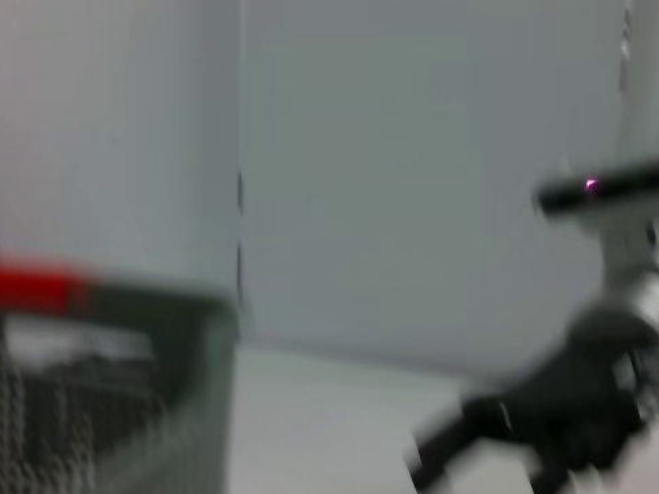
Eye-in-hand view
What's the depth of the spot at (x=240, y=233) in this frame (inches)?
38.0in.

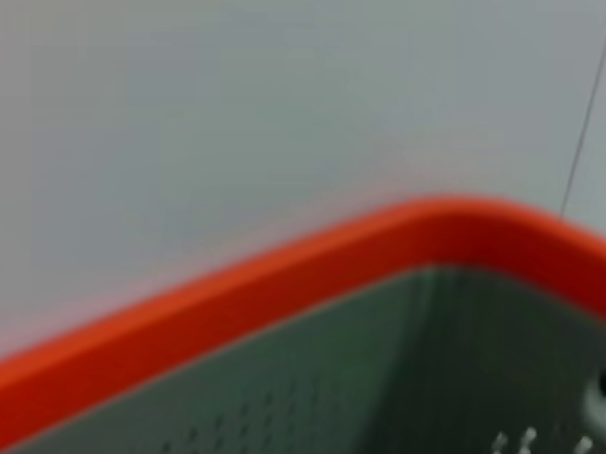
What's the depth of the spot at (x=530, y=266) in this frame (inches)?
12.5in.

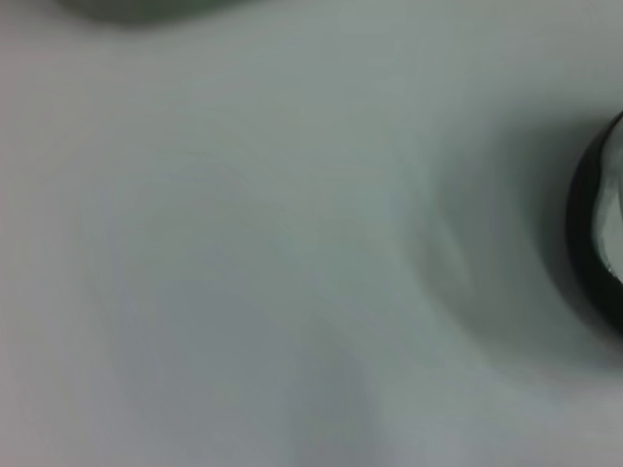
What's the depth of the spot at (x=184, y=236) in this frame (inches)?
8.7in.

